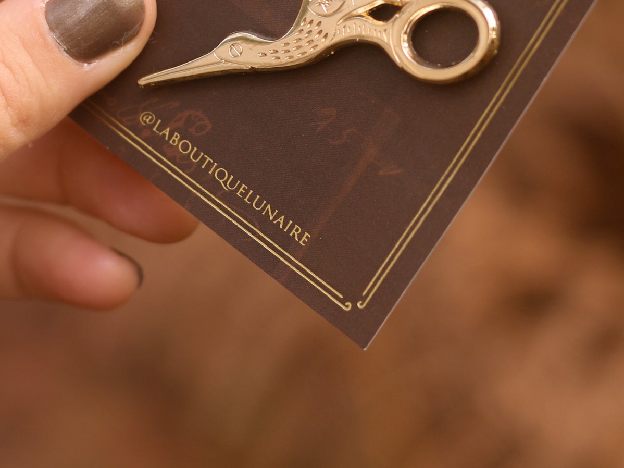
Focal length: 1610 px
Input: What's the range from the camera to point (x=513, y=66) in cm?
Output: 21.7 cm.
Input: What's the range from the camera to the scissor blade in cm?
Output: 23.1 cm.
Input: What's the range from the camera to the scissor finger loop at pixel (x=437, y=5) in cm?
Output: 22.0 cm.
Input: What's the range from the camera to the gold stork scissors at pixel (x=353, y=10) in cm?
Output: 22.4 cm.
Input: What's the range from the camera to point (x=15, y=61) in cm?
Output: 22.2 cm.
Input: What's the range from the camera to point (x=527, y=65) in cm?
Output: 21.6 cm.
Input: camera to point (x=27, y=107) distance pls
Use cm.
Output: 22.3 cm.
Input: How far does the gold stork scissors at pixel (x=353, y=10) sit from the scissor finger loop at pixel (x=437, y=5) in cm?
Output: 1.2 cm.
